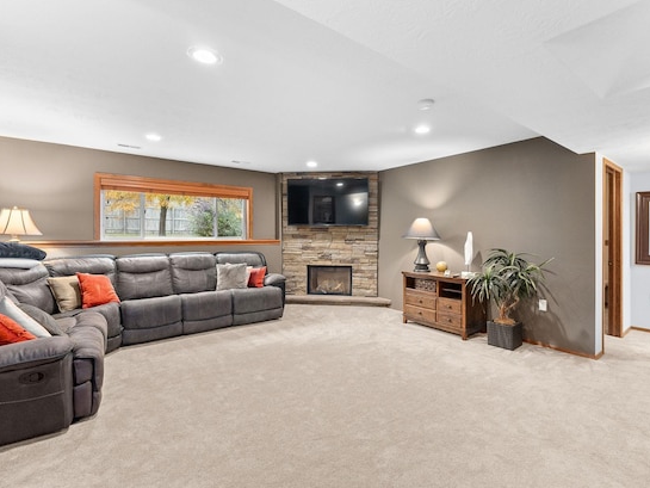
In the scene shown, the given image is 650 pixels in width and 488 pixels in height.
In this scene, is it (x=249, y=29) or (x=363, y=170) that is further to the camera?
(x=363, y=170)

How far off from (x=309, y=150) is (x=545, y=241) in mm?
3045

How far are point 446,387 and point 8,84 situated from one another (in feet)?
13.3

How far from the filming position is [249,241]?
597 cm

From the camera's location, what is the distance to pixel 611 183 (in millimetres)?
4066

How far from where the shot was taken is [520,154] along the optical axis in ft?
12.8

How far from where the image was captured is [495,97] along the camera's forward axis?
6.82 feet

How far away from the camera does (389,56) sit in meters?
1.66

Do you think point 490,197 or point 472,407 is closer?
point 472,407

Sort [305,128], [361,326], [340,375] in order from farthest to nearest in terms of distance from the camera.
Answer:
[361,326]
[305,128]
[340,375]

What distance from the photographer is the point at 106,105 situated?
10.2 ft

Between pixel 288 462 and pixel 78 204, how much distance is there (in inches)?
172

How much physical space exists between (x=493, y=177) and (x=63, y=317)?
16.2ft

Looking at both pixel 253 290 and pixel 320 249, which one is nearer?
pixel 253 290

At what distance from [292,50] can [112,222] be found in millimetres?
4090

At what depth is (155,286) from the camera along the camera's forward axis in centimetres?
462

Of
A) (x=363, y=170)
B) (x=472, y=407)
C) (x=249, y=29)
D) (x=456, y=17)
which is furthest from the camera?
(x=363, y=170)

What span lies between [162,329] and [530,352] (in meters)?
4.06

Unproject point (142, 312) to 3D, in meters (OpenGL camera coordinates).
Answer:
(-2.03, -0.76, -3.96)

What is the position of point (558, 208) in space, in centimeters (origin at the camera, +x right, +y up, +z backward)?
(252, 38, -360)

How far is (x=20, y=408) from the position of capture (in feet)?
6.91

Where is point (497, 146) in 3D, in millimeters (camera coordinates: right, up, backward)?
(2125, 1196, -4138)

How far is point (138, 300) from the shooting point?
4.23 meters
